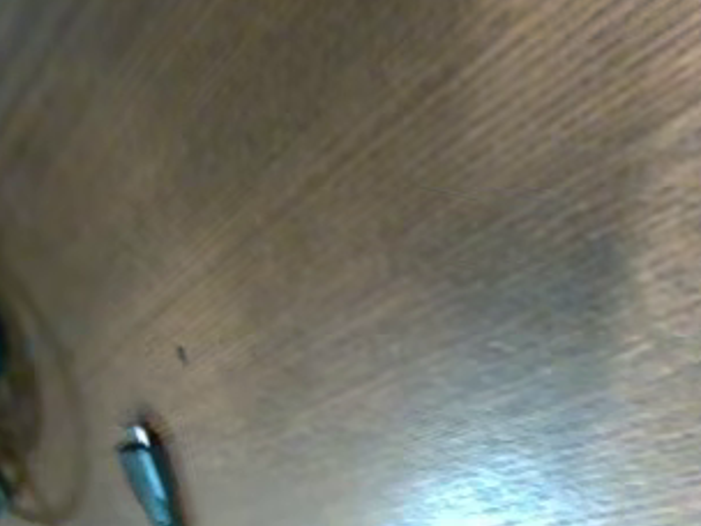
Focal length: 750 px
the spot at column 3, row 365 distance from viewpoint: 12 inches
point-to-point distance the spot at column 3, row 478–the spot at column 568, row 377: 11 inches
dist the spot at column 259, row 65 to the spot at column 3, row 365: 8 inches
depth order the spot at column 568, row 377 vs the spot at column 155, row 183 - farther: the spot at column 155, row 183
nearer item, the spot at column 240, row 257 vs the spot at column 3, row 478: the spot at column 240, row 257
the spot at column 19, row 229 depth estimate: 10 inches
line length the spot at column 19, row 229 to the spot at column 240, row 257: 4 inches
the spot at column 259, row 65 depth value: 7 inches
